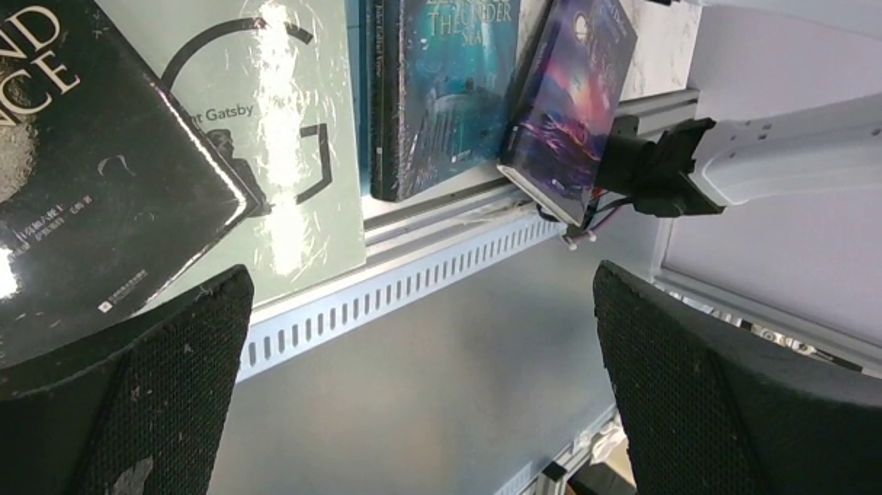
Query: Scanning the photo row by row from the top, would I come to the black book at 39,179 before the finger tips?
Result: Yes.
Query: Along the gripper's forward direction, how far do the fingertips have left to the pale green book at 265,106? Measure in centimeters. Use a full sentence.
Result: Measured along the approach axis, the fingertips are short of the pale green book at 265,106 by 14.4 centimeters.
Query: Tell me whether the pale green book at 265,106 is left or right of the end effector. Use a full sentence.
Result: The pale green book at 265,106 lies to the gripper's left.
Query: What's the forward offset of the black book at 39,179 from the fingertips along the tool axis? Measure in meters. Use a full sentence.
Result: The remaining forward travel before the fingers are even with the black book at 39,179 is 0.069 meters.
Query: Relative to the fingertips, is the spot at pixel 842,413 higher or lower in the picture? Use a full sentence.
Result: In the picture, the spot at pixel 842,413 appears lower than the fingertips.
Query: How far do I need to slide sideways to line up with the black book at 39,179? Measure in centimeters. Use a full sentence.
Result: The left/right gap between the gripper fingers and the black book at 39,179 measures 15.3 centimeters to the left.
